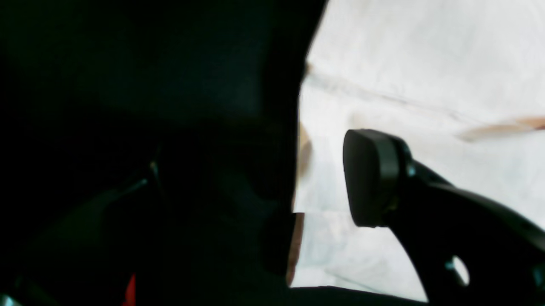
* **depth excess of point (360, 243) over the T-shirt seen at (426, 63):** 0.026 metres
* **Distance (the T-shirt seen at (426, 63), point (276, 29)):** 0.091 metres
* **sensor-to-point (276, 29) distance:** 0.140 metres
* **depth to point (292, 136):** 0.156 metres
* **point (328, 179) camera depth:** 0.146 metres
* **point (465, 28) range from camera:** 0.131 metres
